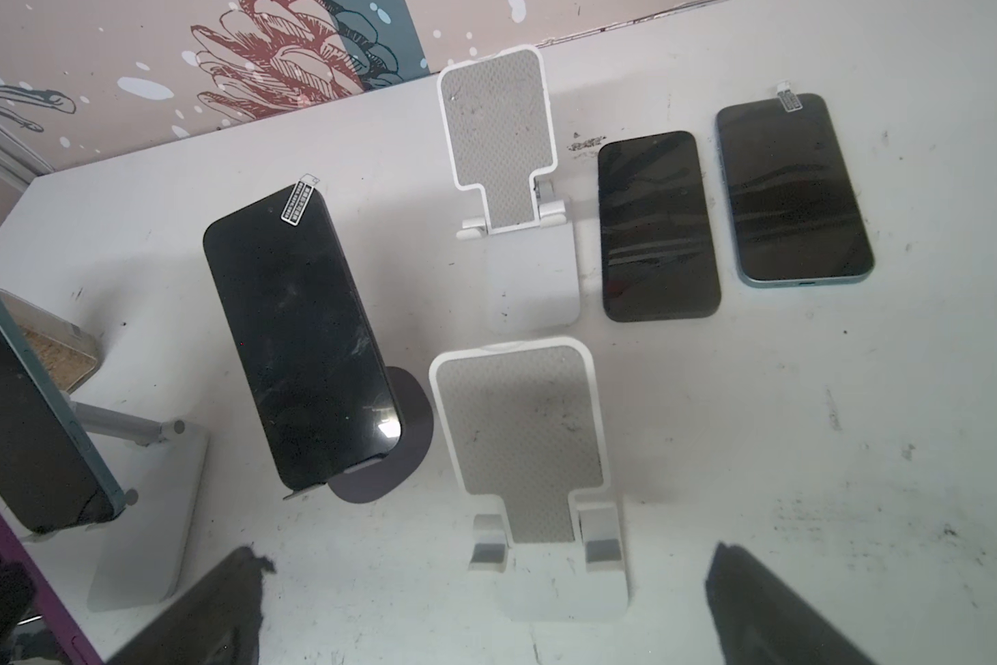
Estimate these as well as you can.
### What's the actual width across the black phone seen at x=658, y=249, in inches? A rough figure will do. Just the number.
3

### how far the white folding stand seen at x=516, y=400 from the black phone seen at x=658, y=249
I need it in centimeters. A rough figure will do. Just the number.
18

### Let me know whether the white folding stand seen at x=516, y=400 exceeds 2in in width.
yes

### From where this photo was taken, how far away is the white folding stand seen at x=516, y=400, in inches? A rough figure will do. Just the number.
7

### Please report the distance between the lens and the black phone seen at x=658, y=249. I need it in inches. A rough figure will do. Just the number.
12

